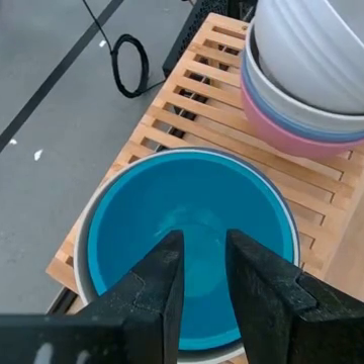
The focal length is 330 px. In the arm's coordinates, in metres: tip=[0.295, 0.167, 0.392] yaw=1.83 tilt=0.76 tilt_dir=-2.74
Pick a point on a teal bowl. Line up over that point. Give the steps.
Teal bowl: pixel (188, 219)
Where the gripper would land: (226, 305)
Gap right in the image ≈ -0.028 m
Gap up in the image ≈ 0.063 m
Image right, in the arm's axes = (cos(yaw), sin(yaw)) = (cos(1.83), sin(1.83)) = (-0.256, 0.967)
Image up, in the arm's axes = (-sin(yaw), cos(yaw)) = (-0.967, -0.256)
Move = gap right × image right + gap up × image up = -0.028 × (-0.256, 0.967) + 0.063 × (-0.967, -0.256) = (-0.054, -0.043) m
Goal = tip + move = (0.295, 0.167) + (-0.054, -0.043) = (0.241, 0.124) m
Distance to move = √((-0.054)² + (-0.043)²) = 0.069 m
Lined up to begin with (within 0.02 m)? 0.069 ≥ 0.02, so no
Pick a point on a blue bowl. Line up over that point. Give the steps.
Blue bowl: pixel (306, 130)
Where the gripper would land: (226, 305)
Gap right in the image ≈ 0.076 m
Gap up in the image ≈ 0.124 m
Image right, in the arm's axes = (cos(yaw), sin(yaw)) = (cos(1.83), sin(1.83)) = (-0.256, 0.967)
Image up, in the arm's axes = (-sin(yaw), cos(yaw)) = (-0.967, -0.256)
Move = gap right × image right + gap up × image up = 0.076 × (-0.256, 0.967) + 0.124 × (-0.967, -0.256) = (-0.139, 0.042) m
Goal = tip + move = (0.295, 0.167) + (-0.139, 0.042) = (0.156, 0.209) m
Distance to move = √((-0.139)² + 0.042²) = 0.145 m
Lined up to begin with (within 0.02 m)? 0.145 ≥ 0.02, so no
